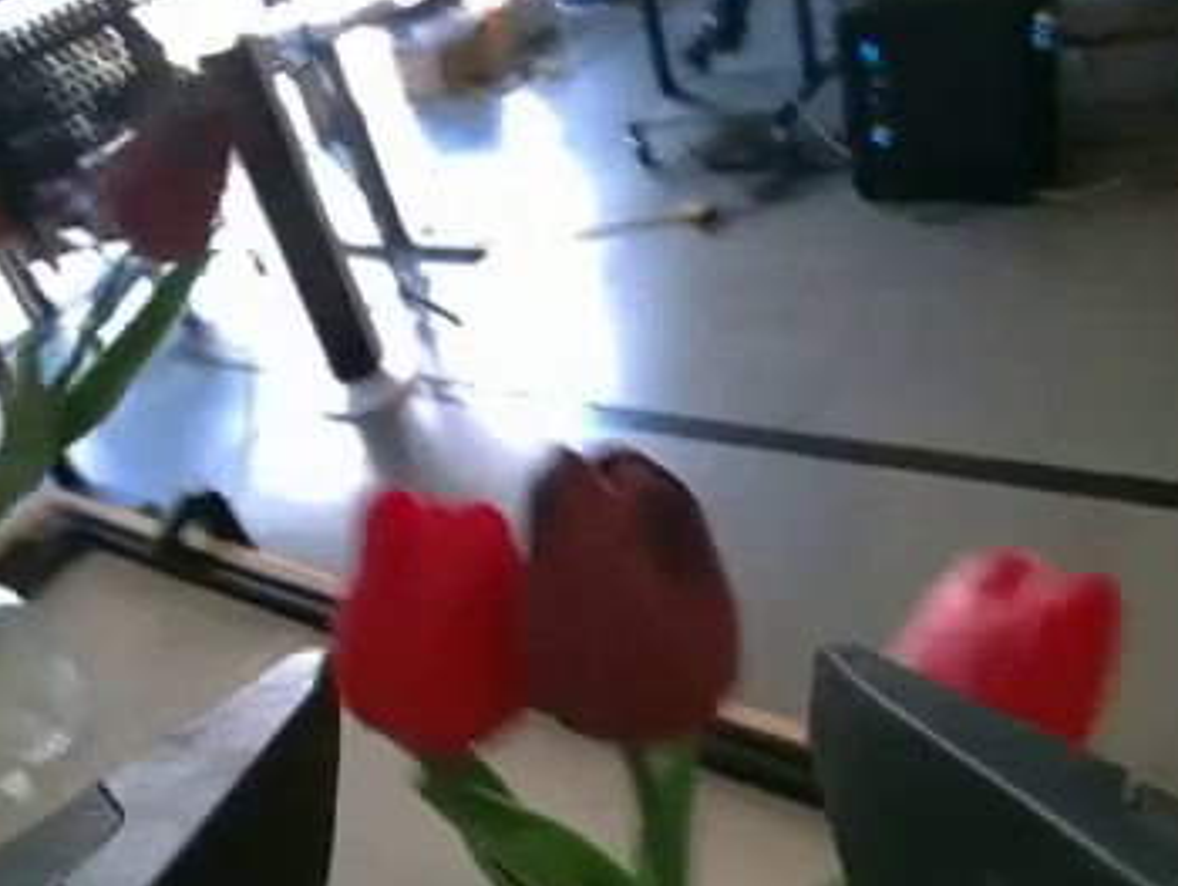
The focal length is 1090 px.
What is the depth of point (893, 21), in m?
2.69
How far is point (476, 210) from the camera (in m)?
3.73
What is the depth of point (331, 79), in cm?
311.5
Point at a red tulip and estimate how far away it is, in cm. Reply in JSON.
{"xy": [425, 655], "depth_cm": 15.3}
